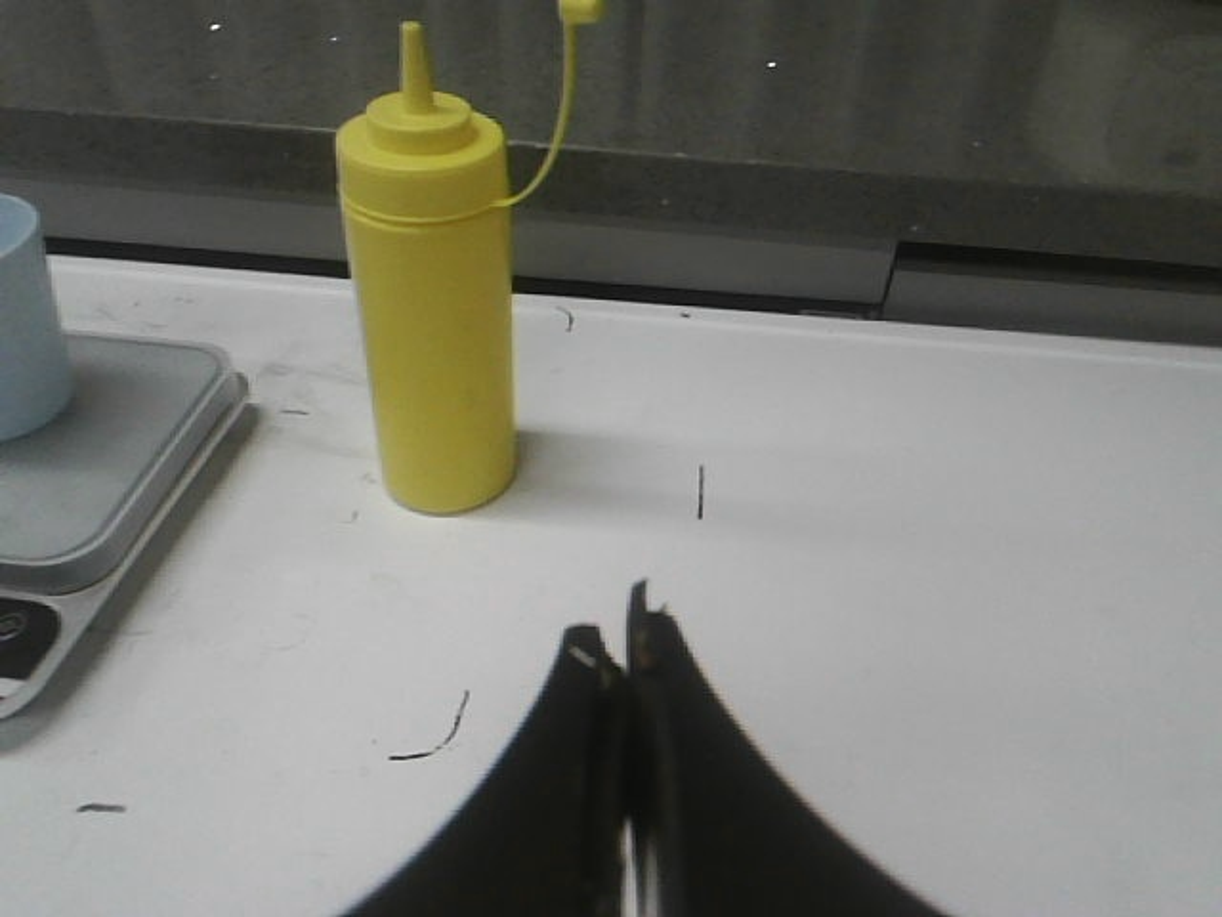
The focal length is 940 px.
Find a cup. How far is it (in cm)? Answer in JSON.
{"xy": [35, 371], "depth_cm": 38.1}
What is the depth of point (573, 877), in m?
0.064
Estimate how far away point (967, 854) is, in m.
0.307
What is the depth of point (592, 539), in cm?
41.6
